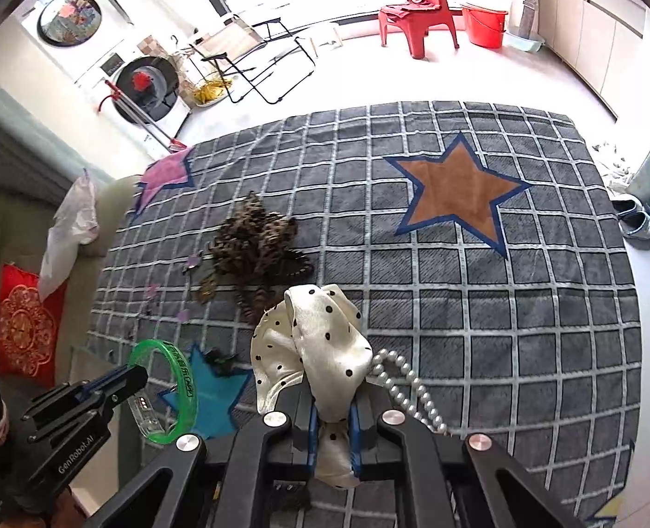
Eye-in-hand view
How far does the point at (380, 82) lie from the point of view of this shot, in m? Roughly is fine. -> 1.28m
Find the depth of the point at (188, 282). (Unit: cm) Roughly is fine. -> 32cm
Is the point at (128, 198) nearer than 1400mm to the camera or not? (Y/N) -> Y
